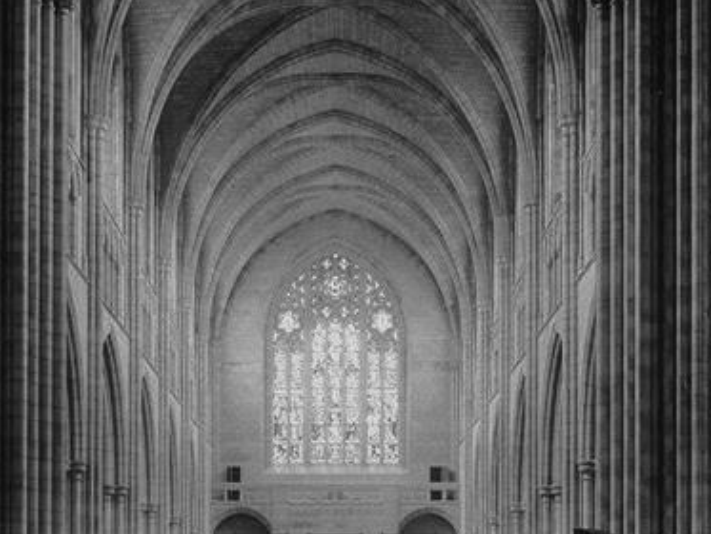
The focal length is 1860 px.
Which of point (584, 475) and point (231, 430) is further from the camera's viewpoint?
point (231, 430)

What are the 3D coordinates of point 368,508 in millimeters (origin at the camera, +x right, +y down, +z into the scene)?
(455, 8170, 62856)

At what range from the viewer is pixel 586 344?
33.4 meters

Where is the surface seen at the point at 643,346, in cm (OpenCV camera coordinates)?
(406, 112, 2644)

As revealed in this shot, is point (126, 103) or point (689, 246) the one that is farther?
point (126, 103)

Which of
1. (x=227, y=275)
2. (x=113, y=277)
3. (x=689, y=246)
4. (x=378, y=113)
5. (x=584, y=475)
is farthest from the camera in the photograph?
(x=227, y=275)

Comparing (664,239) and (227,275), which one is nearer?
(664,239)

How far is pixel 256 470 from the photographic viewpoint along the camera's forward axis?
63576mm

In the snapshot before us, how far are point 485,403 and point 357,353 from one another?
10.3 meters

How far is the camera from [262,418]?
6398cm

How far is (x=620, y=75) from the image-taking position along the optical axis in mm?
28056

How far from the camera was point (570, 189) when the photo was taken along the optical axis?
35419 millimetres

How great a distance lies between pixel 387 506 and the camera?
207 feet

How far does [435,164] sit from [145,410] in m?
12.4

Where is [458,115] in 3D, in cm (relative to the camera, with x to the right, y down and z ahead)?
(265, -391, 4833)

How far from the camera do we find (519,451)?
47003 millimetres

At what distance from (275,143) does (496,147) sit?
335 inches

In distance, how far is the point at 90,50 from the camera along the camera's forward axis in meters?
35.1

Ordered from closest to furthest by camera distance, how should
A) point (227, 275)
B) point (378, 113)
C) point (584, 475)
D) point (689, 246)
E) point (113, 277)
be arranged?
point (689, 246) < point (584, 475) < point (113, 277) < point (378, 113) < point (227, 275)

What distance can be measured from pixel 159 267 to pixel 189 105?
4.53 meters

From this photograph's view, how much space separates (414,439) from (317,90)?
1706 centimetres

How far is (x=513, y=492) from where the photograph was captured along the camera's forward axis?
155ft

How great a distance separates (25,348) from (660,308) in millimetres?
9092
